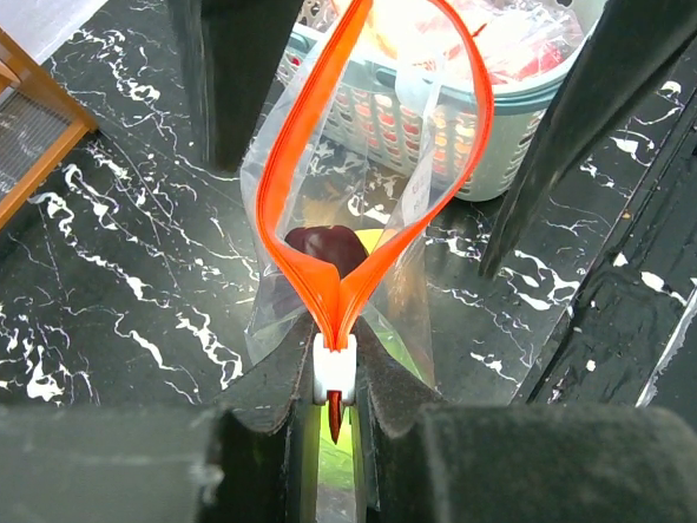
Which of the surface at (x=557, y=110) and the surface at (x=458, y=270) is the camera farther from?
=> The surface at (x=458, y=270)
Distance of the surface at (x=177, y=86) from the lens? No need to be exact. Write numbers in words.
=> Five hundred forty-seven millimetres
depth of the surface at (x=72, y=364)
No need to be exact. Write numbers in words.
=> Four hundred thirty-two millimetres
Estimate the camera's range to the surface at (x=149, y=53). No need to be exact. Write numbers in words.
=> Five hundred seventy-seven millimetres
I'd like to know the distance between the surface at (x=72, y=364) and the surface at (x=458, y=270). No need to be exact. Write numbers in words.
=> Three hundred seventy millimetres
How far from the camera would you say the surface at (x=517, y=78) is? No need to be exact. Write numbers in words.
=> Three hundred sixty-six millimetres
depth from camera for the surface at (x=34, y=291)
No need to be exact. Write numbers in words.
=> Four hundred seventy millimetres
